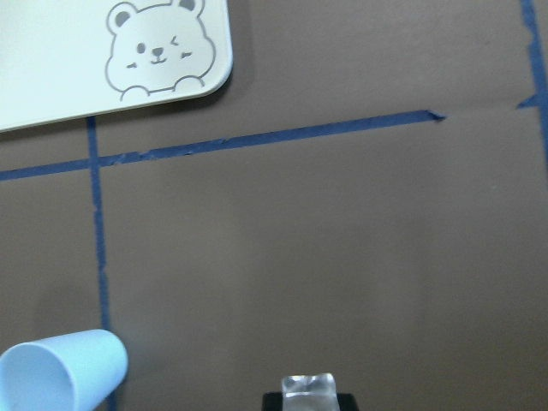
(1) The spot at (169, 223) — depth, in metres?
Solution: 0.367
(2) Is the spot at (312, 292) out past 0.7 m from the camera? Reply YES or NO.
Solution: NO.
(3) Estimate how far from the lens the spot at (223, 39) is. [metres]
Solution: 0.363
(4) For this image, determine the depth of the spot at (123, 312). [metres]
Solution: 0.371
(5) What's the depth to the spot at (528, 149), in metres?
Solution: 0.309
